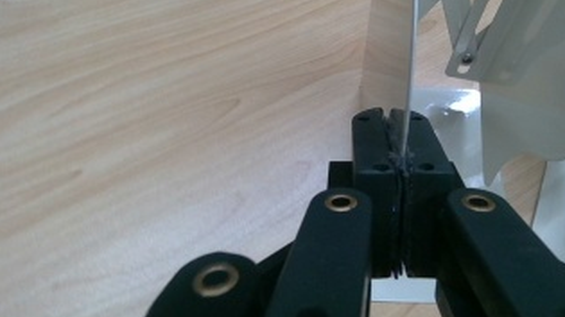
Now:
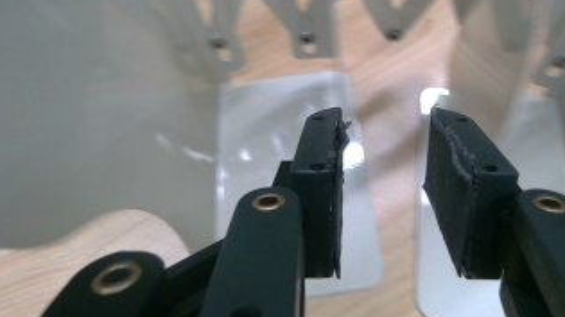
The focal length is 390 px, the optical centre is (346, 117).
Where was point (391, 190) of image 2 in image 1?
hidden
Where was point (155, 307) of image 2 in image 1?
on the gripper
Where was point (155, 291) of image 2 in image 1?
on the gripper
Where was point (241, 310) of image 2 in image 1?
on the gripper
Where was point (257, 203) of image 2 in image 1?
on the gripper
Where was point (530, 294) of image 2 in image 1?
on the gripper
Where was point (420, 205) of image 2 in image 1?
hidden
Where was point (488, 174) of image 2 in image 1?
on the gripper
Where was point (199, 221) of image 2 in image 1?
hidden
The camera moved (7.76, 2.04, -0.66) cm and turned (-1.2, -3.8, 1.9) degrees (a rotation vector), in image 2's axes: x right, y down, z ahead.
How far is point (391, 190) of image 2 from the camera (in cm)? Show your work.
Same point in image 1: hidden, so can't triangulate
Estimated depth ≈ 21.7 cm
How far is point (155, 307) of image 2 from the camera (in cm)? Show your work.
Same point in image 1: it moves with the camera, so can't triangulate
Estimated depth ≈ 5.4 cm
